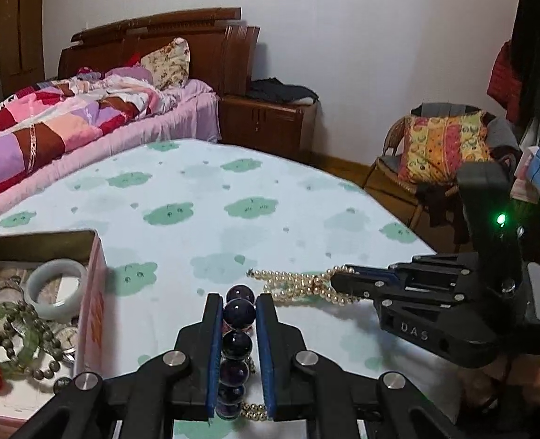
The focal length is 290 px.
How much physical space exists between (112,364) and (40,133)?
994mm

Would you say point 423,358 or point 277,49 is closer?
point 423,358

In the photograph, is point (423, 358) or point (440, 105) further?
point (440, 105)

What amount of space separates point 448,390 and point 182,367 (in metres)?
0.232

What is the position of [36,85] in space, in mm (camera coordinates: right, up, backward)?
(-1845, 1131, -1568)

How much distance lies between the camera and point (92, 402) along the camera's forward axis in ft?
0.169

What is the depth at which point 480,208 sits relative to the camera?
11.7cm

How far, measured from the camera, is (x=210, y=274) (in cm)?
27.6

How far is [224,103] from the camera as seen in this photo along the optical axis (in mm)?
1628

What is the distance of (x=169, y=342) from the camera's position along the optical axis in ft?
0.675

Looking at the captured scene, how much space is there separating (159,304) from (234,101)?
159.2 centimetres

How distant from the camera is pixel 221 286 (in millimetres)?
265

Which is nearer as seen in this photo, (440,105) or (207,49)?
(440,105)

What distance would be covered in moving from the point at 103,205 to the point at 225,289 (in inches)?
8.75

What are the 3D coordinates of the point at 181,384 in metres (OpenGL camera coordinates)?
(-0.024, -0.046, -0.068)

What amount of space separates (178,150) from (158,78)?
137.0cm

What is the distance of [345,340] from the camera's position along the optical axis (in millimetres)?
222

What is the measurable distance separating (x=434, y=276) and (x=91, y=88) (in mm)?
1780

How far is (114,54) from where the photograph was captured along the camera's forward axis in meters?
1.788

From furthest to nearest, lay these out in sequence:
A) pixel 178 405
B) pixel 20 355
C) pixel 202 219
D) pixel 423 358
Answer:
pixel 202 219
pixel 423 358
pixel 20 355
pixel 178 405

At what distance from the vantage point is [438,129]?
103.8 cm

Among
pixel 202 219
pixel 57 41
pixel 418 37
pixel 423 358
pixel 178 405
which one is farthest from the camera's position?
pixel 57 41

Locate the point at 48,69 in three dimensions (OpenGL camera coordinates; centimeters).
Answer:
(-256.1, 184.2, -231.6)
